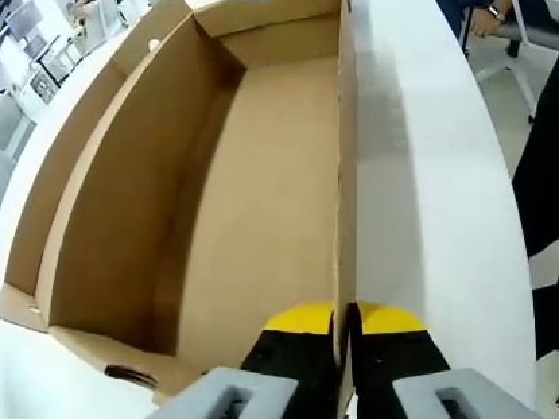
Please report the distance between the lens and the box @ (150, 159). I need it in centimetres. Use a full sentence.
Relative to the camera, the box @ (150, 159) sits at a depth of 20.4 cm.
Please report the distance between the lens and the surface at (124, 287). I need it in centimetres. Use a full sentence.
Relative to the camera, the surface at (124, 287) sits at a depth of 17.5 cm.
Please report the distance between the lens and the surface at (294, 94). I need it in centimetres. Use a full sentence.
Relative to the camera, the surface at (294, 94) sits at a depth of 24.5 cm.
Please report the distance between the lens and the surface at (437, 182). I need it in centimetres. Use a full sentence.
Relative to the camera, the surface at (437, 182) sits at a depth of 17.0 cm.
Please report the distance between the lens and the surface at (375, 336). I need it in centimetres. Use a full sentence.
Relative to the camera, the surface at (375, 336) sits at a depth of 7.8 cm.
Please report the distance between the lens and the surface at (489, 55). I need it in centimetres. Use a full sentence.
Relative to the camera, the surface at (489, 55) sits at a depth of 97.0 cm.
